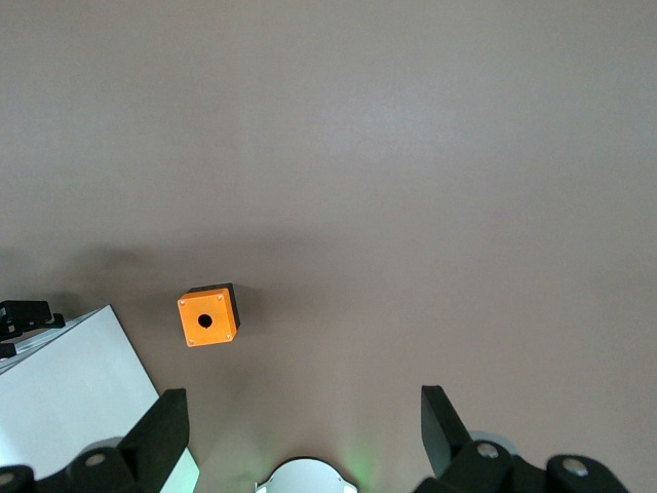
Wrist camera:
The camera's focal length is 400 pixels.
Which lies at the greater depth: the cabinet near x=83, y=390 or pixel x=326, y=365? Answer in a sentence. Of the cabinet near x=83, y=390 and pixel x=326, y=365, the one farther from the camera is pixel x=326, y=365.
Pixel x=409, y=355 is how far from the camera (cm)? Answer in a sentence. Looking through the camera, pixel x=409, y=355 is about 69.5 cm away.
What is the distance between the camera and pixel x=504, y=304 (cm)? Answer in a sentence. The image puts pixel x=504, y=304 at a depth of 67.7 cm.
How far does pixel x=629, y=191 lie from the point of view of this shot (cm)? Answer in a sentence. The depth of pixel x=629, y=191 is 63.8 cm.
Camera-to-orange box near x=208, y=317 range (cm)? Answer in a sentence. The range from the camera to the orange box near x=208, y=317 is 62.5 cm.
